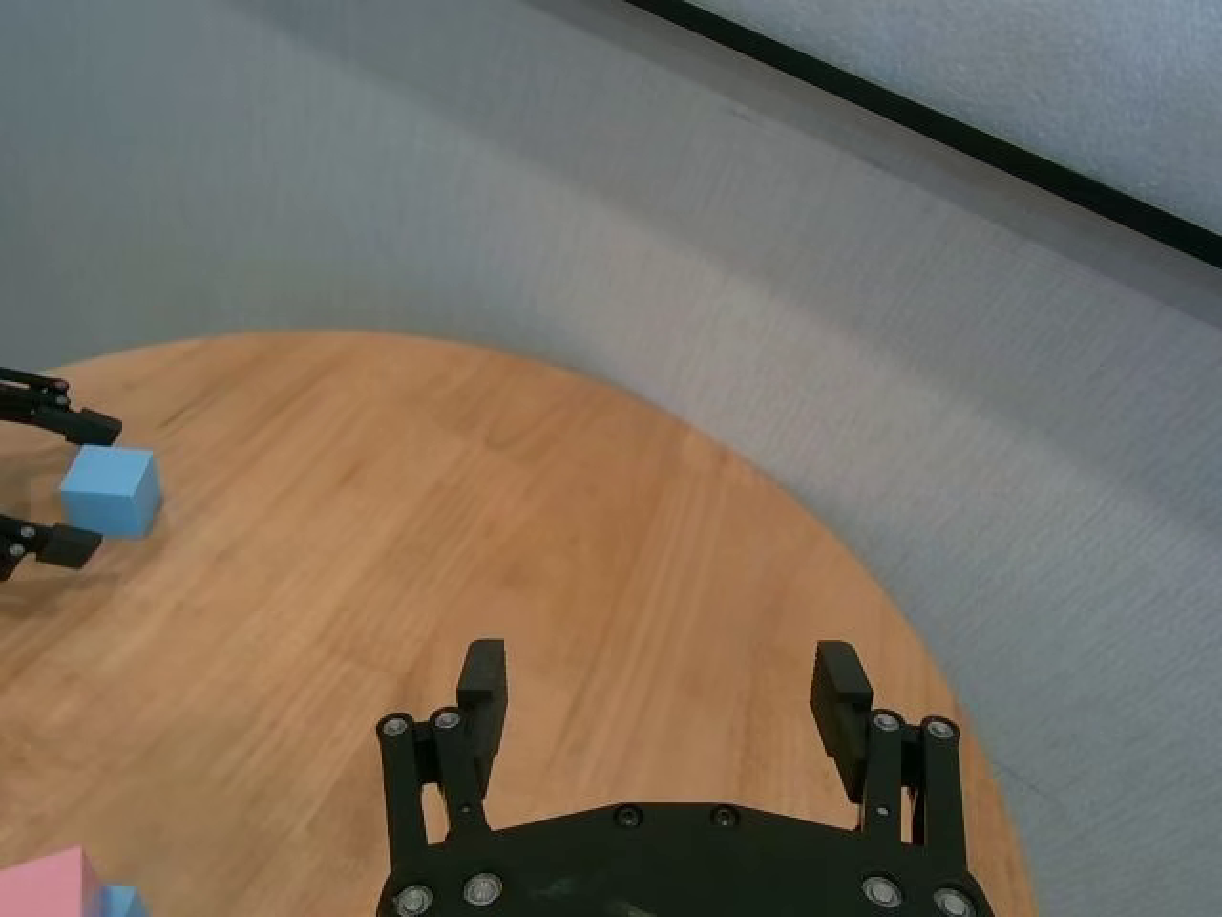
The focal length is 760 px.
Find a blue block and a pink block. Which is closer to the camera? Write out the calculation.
Blue block: pixel (111, 486), depth ≈ 33.9 cm
Pink block: pixel (52, 887), depth ≈ 20.3 cm
Depths: 20.3 < 33.9
Answer: pink block
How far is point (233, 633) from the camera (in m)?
0.335
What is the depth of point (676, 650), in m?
0.391
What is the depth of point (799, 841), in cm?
10.4
